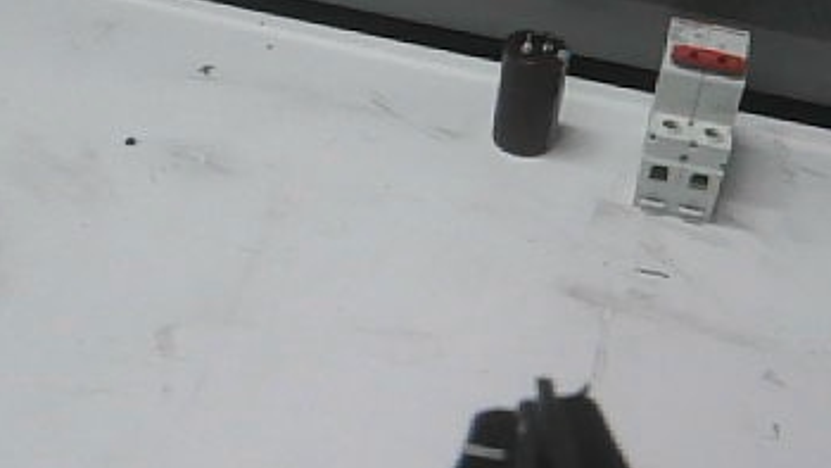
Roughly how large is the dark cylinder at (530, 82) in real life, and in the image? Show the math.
True size ≈ 5.7 cm
Edge pixels: (519, 152), (539, 31)
Size in pixels = sqrt((539 - 519)^2 + (152 - 31)^2) = 123 px
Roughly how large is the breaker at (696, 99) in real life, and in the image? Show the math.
True size ≈ 8.5 cm
Edge pixels: (675, 212), (712, 23)
Size in pixels = sqrt((712 - 675)^2 + (212 - 23)^2) = 193 px
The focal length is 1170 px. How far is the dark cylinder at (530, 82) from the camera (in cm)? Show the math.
Distance from the camera = focal length * true size / size in pixels = 1170 * 5.7 / 123 = 54.2 cm
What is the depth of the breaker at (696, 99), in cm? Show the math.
Distance from the camera = focal length * true size / size in pixels = 1170 * 8.5 / 193 = 51.5 cm
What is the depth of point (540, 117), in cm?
53.1
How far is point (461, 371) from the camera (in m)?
0.432
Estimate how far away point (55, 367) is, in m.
0.411
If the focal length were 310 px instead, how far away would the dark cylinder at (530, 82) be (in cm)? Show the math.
Distance from the camera = focal length * true size / size in pixels = 310 * 5.7 / 123 = 14.4 cm
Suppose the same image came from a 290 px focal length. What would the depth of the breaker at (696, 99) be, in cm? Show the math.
Distance from the camera = focal length * true size / size in pixels = 290 * 8.5 / 193 = 12.8 cm
